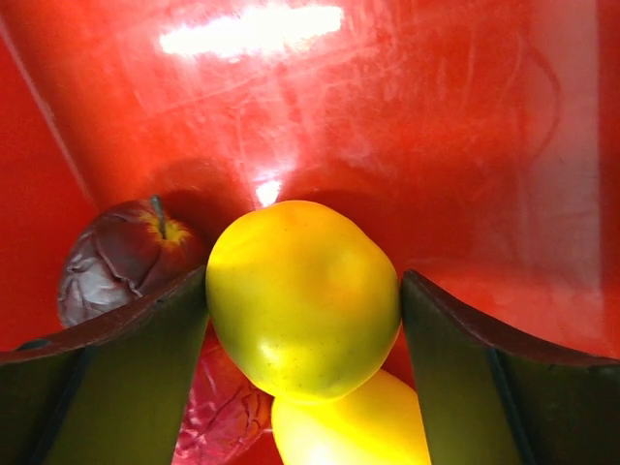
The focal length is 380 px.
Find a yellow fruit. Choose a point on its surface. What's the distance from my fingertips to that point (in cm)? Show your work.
Where the fingertips would meet: at (304, 277), depth ≈ 14.9 cm
Yellow fruit: at (302, 290), depth ≈ 11.9 cm
Ahead = object depth - fingertip depth = 11.9 - 14.9 = -3.0 cm
Right of the fingertips ≈ 0.1 cm
Down from the fingertips ≈ 0.0 cm
Distance = √(ahead² + right² + down²) = √((-3.0)² + 0.1² + 0.0²) = 3.0 cm
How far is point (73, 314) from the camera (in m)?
0.150
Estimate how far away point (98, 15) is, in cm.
16.2
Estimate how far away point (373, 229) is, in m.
0.168
